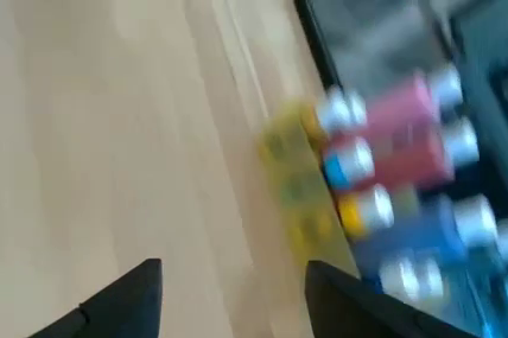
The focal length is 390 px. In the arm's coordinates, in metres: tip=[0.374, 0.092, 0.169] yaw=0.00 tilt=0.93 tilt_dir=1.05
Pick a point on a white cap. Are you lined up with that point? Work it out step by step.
White cap: pixel (474, 214)
Spot straight below the gripper: (59, 331)
Error right in the image ≈ 0.296 m
Error up in the image ≈ 0.102 m
Image right, in the arm's axes = (cos(yaw), sin(yaw)) = (cos(0.00), sin(0.00)) = (1.000, 0.000)
Image up, in the arm's axes = (-sin(yaw), cos(yaw)) = (0.000, 1.000)
Move = error right × image right + error up × image up = 0.296 × (1.000, 0.000) + 0.102 × (0.000, 1.000) = (0.296, 0.102) m
New position = tip + move = (0.374, 0.092) + (0.296, 0.102) = (0.670, 0.194) m
Length of the move = √(0.296² + 0.102²) = 0.313 m
Lined up (within 0.02 m)? 0.313 ≥ 0.02, so no
